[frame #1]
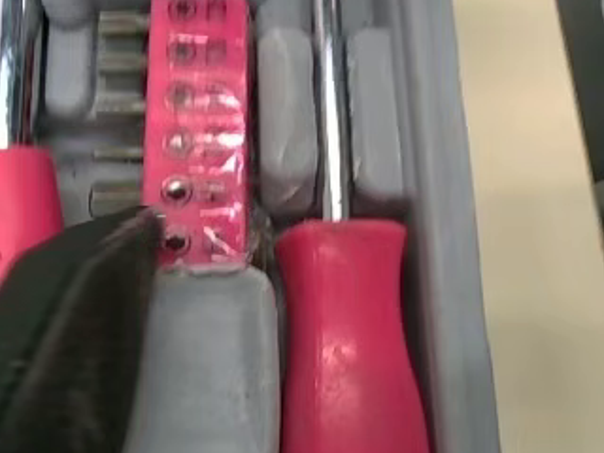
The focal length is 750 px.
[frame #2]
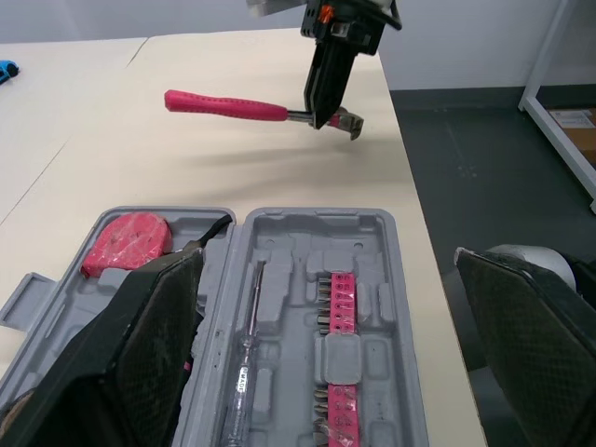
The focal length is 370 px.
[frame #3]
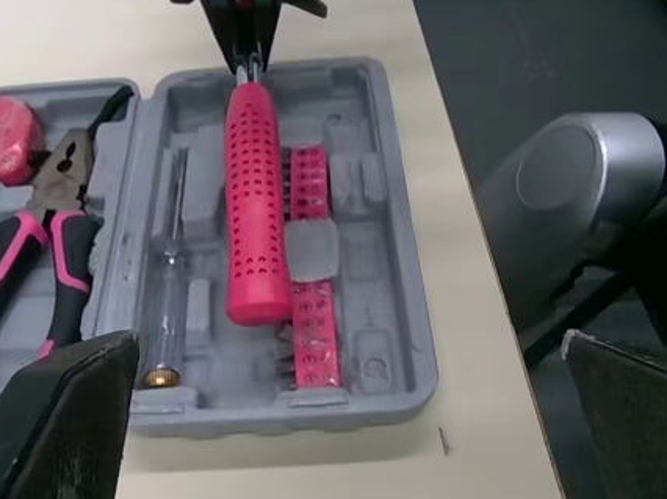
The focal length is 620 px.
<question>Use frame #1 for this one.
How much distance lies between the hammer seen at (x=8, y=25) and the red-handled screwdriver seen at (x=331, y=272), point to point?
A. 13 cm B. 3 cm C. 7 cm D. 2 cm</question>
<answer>C</answer>
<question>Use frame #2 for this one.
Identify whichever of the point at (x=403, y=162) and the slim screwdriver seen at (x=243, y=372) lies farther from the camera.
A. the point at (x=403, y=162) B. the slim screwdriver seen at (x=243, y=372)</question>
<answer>A</answer>
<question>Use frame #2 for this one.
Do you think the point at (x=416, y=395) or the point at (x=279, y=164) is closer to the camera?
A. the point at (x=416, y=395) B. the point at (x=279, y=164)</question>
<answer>A</answer>
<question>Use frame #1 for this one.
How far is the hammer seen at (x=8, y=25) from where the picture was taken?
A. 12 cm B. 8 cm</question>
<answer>A</answer>
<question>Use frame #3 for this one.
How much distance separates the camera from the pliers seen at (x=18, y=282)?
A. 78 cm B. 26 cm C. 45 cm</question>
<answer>B</answer>
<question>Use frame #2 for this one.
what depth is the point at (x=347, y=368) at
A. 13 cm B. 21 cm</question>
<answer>B</answer>
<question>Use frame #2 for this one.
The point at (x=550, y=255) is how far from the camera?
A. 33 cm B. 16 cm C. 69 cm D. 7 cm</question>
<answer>A</answer>
